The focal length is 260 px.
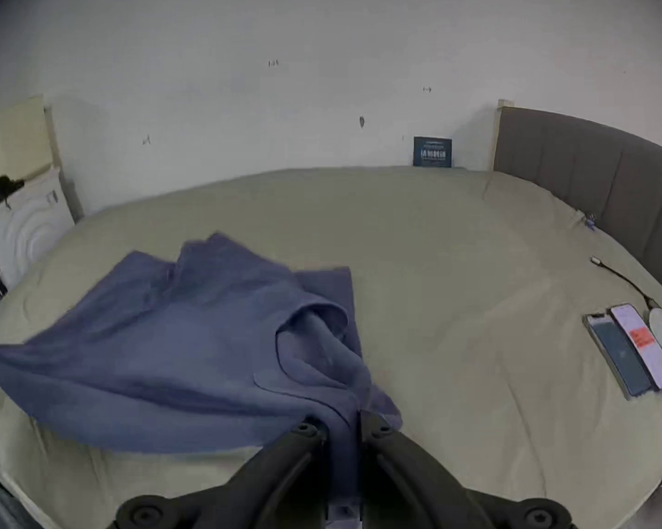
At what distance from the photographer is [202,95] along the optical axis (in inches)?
35.14

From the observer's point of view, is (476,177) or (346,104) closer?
(476,177)

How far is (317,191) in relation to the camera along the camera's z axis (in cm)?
70.0

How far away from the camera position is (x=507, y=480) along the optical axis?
0.123 metres

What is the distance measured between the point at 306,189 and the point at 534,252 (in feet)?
1.929

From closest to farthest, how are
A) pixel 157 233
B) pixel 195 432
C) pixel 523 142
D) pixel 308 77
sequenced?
1. pixel 195 432
2. pixel 157 233
3. pixel 523 142
4. pixel 308 77

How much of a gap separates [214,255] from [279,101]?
87.5cm

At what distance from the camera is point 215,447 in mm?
148

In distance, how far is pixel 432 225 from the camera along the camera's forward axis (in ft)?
1.561

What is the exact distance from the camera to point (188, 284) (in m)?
0.303

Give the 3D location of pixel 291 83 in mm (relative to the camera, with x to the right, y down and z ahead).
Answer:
(-168, -733, 898)

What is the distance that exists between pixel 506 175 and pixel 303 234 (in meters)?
0.852

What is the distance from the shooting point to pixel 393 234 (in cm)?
44.9

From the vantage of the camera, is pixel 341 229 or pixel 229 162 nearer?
pixel 341 229

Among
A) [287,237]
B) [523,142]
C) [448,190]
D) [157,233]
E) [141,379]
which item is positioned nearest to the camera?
[141,379]

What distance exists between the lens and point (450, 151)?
3.400ft

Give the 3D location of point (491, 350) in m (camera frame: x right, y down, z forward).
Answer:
(0.171, 0.088, 0.233)

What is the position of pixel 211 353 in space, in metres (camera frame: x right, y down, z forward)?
(-0.107, 0.076, 0.208)

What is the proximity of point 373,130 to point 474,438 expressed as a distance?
3.623 ft

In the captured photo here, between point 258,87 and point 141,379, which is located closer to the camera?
point 141,379

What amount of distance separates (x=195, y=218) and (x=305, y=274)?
458 mm

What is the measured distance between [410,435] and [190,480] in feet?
0.601

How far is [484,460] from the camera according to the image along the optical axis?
14.3 cm
